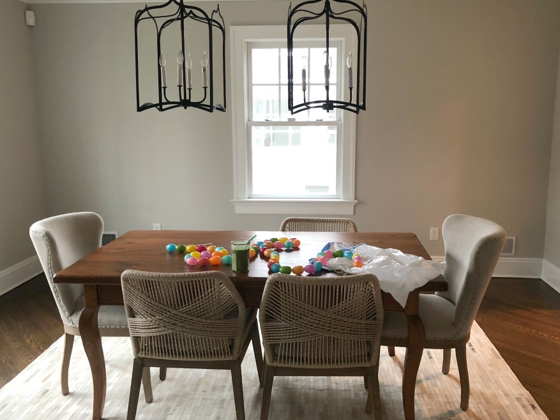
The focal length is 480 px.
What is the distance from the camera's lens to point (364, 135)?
402cm

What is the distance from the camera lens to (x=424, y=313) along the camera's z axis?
2221mm

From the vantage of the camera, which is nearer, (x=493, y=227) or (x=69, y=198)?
(x=493, y=227)

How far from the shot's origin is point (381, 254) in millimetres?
2241

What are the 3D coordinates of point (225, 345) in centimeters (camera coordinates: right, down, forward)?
(-22, 55, 194)

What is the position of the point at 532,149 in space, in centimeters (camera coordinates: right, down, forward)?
(209, -50, 391)

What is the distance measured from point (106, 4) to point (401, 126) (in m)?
2.67

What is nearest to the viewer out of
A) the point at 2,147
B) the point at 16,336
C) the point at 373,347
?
the point at 373,347

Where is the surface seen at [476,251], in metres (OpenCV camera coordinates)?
(0.84, 0.18, 2.03)

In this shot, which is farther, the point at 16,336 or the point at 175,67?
the point at 175,67

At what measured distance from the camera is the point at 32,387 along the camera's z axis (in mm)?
2469

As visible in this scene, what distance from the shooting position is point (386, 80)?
3913mm

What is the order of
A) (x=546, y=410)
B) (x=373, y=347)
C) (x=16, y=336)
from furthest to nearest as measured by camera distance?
(x=16, y=336) > (x=546, y=410) > (x=373, y=347)

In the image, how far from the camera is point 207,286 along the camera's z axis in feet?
5.89

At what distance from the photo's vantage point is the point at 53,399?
236cm

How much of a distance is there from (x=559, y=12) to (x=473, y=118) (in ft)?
3.35

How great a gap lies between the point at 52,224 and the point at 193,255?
780 mm

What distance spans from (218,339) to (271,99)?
2.62 m

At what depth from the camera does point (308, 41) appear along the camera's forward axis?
12.9 feet

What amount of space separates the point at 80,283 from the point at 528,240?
358 centimetres

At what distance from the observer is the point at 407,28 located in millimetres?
3832

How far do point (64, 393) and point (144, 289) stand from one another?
1008 millimetres

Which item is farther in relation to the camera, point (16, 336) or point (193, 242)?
point (16, 336)
